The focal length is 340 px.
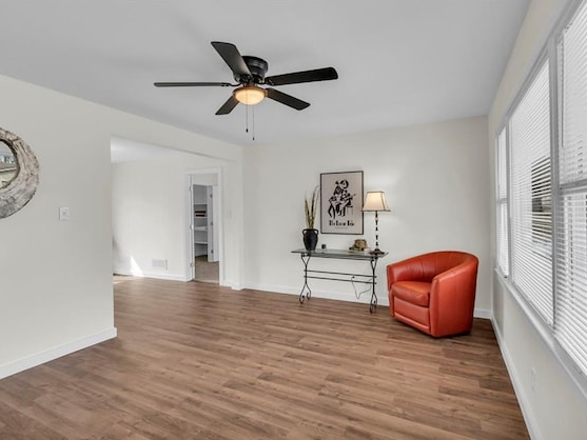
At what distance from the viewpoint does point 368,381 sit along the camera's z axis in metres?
2.57

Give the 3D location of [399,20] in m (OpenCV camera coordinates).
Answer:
(0.63, -1.18, 2.03)

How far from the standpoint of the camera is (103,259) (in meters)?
3.39

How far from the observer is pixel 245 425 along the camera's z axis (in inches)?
80.0

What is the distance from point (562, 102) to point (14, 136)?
3630 millimetres

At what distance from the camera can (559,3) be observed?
1.39m

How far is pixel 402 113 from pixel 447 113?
53 cm

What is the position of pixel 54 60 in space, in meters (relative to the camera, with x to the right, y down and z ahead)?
(-1.76, -1.17, 2.40)

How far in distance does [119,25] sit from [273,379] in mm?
2634

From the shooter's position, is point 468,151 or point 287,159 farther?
point 287,159

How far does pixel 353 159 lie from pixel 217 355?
3.16 meters

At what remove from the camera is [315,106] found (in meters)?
3.58

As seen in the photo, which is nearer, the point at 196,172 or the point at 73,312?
the point at 73,312

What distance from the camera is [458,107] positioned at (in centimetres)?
375

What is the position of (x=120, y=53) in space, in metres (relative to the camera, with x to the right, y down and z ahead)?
(-1.22, -1.17, 2.32)

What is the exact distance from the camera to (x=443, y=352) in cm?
311

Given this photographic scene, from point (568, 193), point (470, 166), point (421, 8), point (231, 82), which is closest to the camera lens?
point (568, 193)

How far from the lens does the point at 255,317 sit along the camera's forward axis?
13.6 feet

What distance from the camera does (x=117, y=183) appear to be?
695 centimetres

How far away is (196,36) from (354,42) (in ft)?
3.39

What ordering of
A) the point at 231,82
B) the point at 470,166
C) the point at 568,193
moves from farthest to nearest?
the point at 470,166 > the point at 231,82 > the point at 568,193

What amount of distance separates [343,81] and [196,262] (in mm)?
6782

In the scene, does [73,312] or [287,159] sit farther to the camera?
[287,159]
